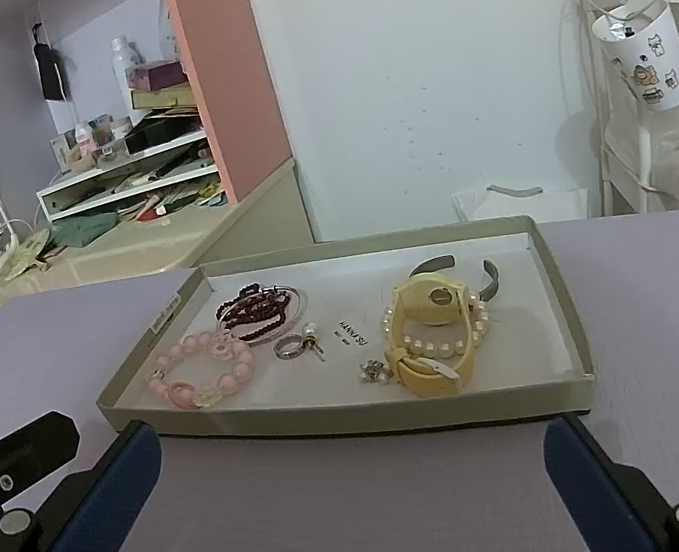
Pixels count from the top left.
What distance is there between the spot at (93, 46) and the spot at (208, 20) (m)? 0.413 m
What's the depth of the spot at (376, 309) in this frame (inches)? 13.1 in
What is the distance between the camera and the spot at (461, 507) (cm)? 18.1 cm
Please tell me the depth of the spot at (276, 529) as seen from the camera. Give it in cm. 19.3 cm
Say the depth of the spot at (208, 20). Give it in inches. 24.5 in
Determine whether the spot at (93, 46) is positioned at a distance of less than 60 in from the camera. Yes
